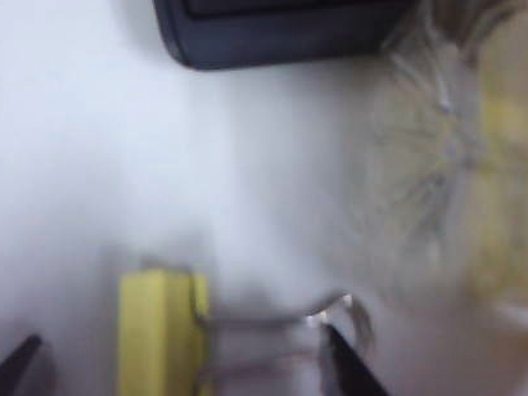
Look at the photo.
Right now, the yellow clip @ <162, 340> is 0.6 cm from the gripper tips.
